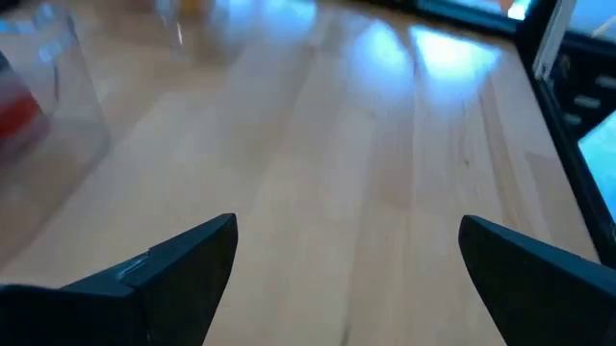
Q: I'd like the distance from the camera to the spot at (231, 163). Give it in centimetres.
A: 29.0 centimetres
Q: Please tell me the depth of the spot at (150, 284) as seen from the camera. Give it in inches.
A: 2.4 inches
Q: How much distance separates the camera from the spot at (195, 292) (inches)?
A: 3.1 inches
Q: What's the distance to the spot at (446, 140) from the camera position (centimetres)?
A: 35.8 centimetres
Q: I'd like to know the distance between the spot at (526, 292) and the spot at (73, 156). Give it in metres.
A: 0.326 metres
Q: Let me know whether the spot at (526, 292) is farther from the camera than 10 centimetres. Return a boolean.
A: false
